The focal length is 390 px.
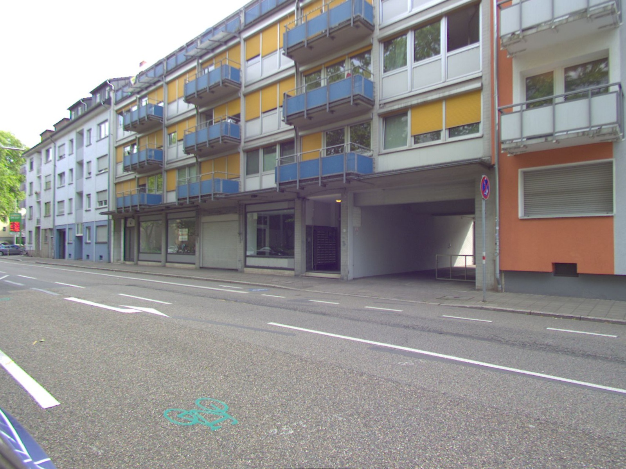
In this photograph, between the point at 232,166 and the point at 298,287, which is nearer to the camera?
the point at 298,287

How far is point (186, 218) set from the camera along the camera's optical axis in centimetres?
2340

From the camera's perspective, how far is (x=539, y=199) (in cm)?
1074

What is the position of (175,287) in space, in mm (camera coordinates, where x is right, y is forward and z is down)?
(-5128, 14665, 1944)

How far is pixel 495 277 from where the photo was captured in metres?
11.4

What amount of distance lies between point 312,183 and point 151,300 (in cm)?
675

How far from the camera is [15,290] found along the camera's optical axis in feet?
44.4

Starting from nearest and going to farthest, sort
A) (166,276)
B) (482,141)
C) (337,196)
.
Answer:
(482,141)
(337,196)
(166,276)

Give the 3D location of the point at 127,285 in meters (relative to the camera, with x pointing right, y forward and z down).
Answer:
(-7.24, 15.41, 1.96)

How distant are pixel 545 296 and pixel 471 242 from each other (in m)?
15.1

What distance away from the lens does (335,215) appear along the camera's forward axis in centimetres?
1851

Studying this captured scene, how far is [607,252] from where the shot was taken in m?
9.45

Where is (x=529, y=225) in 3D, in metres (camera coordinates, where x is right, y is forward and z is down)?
(5.96, 10.63, -0.23)

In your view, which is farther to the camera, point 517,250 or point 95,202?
point 95,202

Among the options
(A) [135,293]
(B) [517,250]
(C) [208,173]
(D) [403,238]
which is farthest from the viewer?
(C) [208,173]

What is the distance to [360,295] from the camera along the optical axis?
11905 millimetres

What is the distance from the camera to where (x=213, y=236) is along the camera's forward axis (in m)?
21.4

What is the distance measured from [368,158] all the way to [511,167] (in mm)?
4783

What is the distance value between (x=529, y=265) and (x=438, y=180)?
148 inches

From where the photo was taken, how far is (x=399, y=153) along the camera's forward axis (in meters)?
13.6

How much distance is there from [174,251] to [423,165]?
18.4 metres

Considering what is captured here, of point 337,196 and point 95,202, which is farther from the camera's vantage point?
point 95,202

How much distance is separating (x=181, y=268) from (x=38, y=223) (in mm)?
32721
